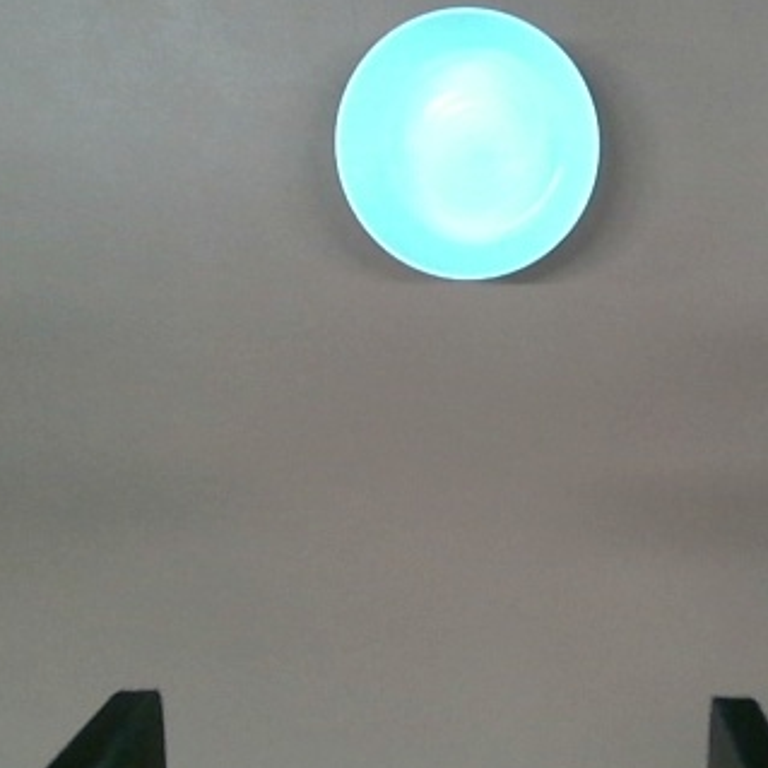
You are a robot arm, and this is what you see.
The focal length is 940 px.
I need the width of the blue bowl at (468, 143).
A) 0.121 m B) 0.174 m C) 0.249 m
A
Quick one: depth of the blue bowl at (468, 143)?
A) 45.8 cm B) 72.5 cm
A
